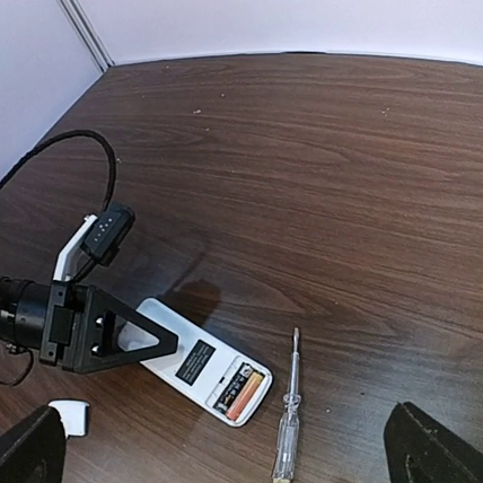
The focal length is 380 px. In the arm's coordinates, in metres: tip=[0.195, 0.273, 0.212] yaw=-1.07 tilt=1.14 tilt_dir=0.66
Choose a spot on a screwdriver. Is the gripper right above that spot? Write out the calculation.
Screwdriver: at (283, 473)
Going straight down, the gripper lands at: (320, 468)
Error right in the picture ≈ -0.026 m
Error up in the picture ≈ -0.001 m
Picture right, in the arm's axes = (cos(yaw), sin(yaw)) = (cos(-1.07), sin(-1.07)) = (0.480, -0.877)
Picture up, in the arm's axes = (-sin(yaw), cos(yaw)) = (0.877, 0.480)
Move = error right × picture right + error up × picture up = -0.026 × (0.480, -0.877) + (-0.001) × (0.877, 0.480) = (-0.013, 0.022) m
Goal = tip + move = (0.195, 0.273) + (-0.013, 0.022) = (0.182, 0.295) m
Length of the move = √((-0.013)² + 0.022²) = 0.026 m
Lined up (within 0.02 m)? 0.026 ≥ 0.02, so no
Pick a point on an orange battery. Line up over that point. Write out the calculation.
Orange battery: at (248, 392)
Going straight down, the gripper lands at: (320, 468)
Error right in the picture ≈ -0.049 m
Error up in the picture ≈ 0.067 m
Picture right, in the arm's axes = (cos(yaw), sin(yaw)) = (cos(-1.07), sin(-1.07)) = (0.480, -0.877)
Picture up, in the arm's axes = (-sin(yaw), cos(yaw)) = (0.877, 0.480)
Move = error right × picture right + error up × picture up = -0.049 × (0.480, -0.877) + 0.067 × (0.877, 0.480) = (0.035, 0.075) m
Goal = tip + move = (0.195, 0.273) + (0.035, 0.075) = (0.230, 0.348) m
Length of the move = √(0.035² + 0.075²) = 0.083 m
Lined up to begin with (within 0.02 m)? 0.083 ≥ 0.02, so no
